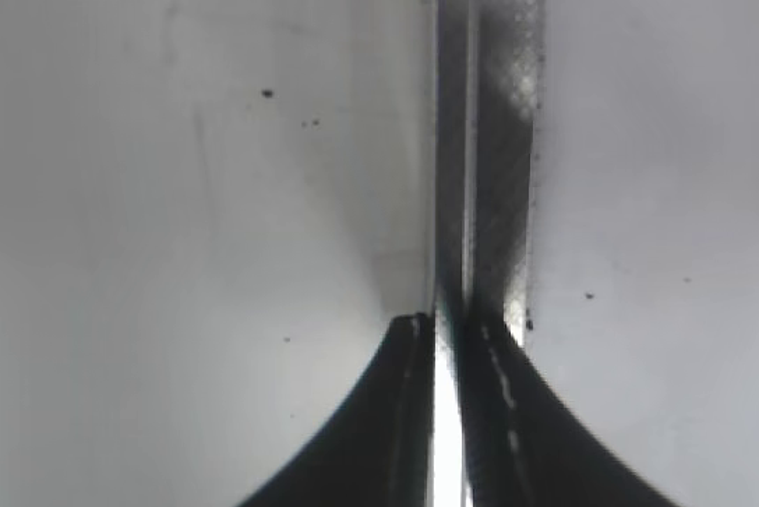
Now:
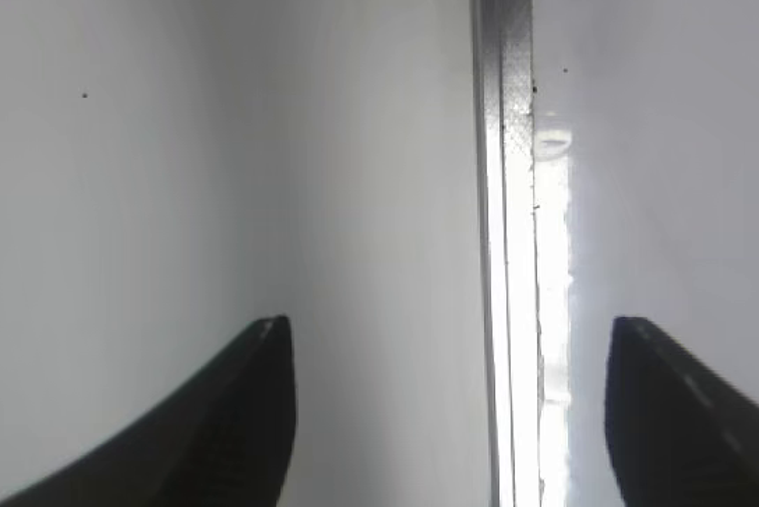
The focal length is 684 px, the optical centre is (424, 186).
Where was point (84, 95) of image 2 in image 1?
out of view
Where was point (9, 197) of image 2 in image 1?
out of view
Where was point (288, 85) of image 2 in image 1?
[71, 260]
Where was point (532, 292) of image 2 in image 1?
out of view
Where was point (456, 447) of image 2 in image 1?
out of view
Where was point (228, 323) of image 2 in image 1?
out of view
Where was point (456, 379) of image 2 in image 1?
out of view
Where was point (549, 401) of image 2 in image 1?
out of view
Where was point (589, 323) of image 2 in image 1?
out of view
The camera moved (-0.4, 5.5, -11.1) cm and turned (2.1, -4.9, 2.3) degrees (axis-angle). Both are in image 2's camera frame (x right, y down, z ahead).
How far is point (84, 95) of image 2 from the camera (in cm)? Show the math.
Same point in image 1: out of view, so can't triangulate
Depth ≈ 24.1 cm
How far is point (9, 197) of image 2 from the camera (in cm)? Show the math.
Same point in image 1: out of view, so can't triangulate
Depth ≈ 25.1 cm
